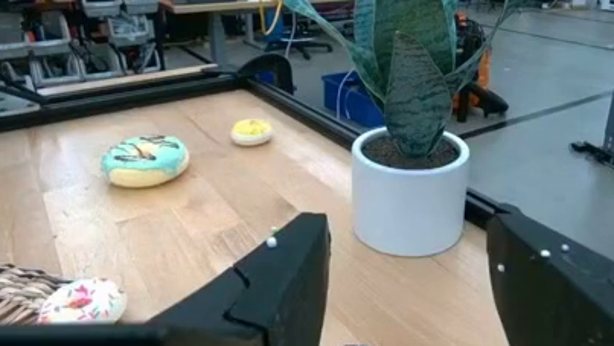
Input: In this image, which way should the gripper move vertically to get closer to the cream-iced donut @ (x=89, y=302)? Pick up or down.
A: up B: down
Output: B: down
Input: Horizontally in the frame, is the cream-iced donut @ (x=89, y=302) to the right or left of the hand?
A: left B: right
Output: A: left
